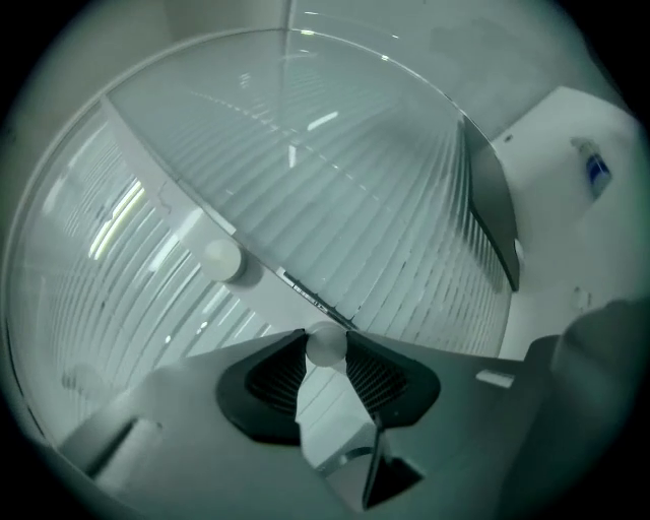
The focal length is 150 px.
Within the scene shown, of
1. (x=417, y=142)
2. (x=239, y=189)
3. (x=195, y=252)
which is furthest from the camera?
(x=417, y=142)

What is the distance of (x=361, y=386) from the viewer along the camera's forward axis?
0.074 metres

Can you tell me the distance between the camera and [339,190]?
0.565 feet

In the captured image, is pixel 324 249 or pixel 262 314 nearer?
pixel 262 314

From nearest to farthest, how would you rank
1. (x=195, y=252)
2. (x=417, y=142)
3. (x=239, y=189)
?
(x=195, y=252) < (x=239, y=189) < (x=417, y=142)

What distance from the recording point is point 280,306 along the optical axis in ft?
0.353

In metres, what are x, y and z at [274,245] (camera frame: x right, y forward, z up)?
(-0.049, 0.144, 0.013)

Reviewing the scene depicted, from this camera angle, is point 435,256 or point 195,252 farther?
point 435,256

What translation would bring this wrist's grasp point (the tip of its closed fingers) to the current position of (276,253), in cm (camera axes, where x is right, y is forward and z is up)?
(-5.4, 3.3, 5.8)

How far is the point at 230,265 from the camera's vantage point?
92 mm

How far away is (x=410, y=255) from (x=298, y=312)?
0.493 feet

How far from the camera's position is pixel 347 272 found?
0.155 meters

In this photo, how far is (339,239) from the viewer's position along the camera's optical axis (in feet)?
0.526

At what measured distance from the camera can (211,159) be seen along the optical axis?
13.8 centimetres

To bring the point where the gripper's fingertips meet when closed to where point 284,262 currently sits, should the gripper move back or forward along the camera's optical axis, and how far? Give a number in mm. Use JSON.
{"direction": "forward", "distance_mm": 33}

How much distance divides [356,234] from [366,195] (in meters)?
0.055

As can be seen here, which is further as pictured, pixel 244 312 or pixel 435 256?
pixel 435 256

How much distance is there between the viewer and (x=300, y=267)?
0.146 metres

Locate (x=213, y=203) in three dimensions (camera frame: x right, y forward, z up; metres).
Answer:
(-0.114, 0.133, 0.056)

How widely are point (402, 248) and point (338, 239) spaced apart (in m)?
0.083

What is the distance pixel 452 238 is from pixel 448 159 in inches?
8.42

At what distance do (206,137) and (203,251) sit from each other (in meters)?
0.174

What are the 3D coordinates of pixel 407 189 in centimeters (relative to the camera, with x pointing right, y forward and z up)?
(12.1, 19.7, 10.1)

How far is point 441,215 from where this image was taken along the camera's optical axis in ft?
0.666

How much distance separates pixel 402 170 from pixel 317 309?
0.768 feet

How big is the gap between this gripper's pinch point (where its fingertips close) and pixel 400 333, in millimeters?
95

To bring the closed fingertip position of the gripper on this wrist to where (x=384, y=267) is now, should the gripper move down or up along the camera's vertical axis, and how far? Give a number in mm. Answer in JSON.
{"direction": "up", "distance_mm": 43}
